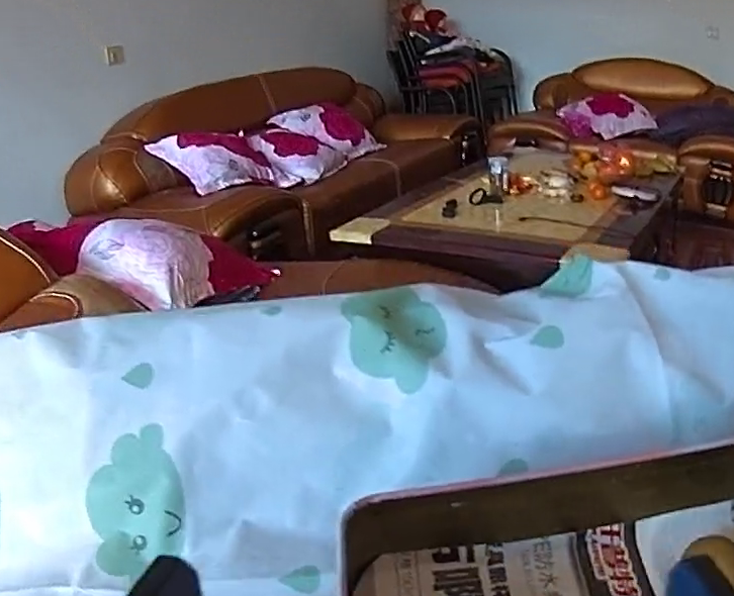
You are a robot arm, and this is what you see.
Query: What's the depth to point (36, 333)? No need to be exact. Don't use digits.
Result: twenty-seven centimetres
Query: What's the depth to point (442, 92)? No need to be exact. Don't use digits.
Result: three hundred ninety-one centimetres
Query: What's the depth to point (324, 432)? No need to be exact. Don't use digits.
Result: twenty-three centimetres
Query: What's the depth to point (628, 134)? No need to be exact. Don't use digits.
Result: three hundred fourteen centimetres
